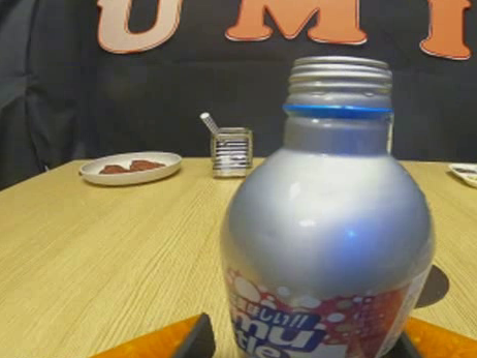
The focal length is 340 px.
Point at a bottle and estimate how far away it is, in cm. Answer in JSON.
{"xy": [326, 262], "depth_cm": 8.4}
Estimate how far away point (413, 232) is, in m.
0.090
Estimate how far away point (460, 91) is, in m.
0.681
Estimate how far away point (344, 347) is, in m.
0.096
